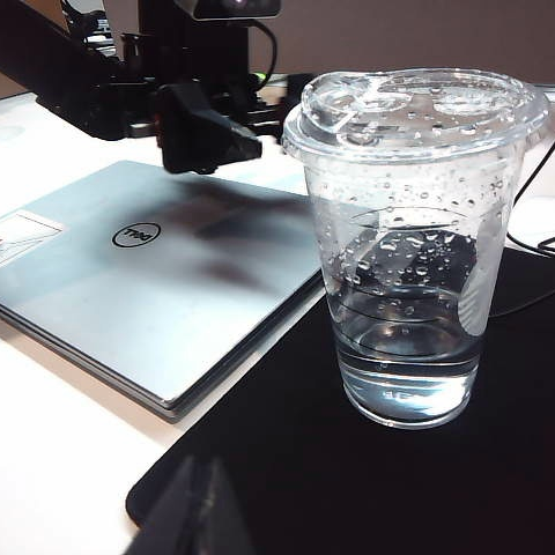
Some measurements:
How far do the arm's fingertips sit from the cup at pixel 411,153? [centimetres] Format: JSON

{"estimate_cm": 12.0}

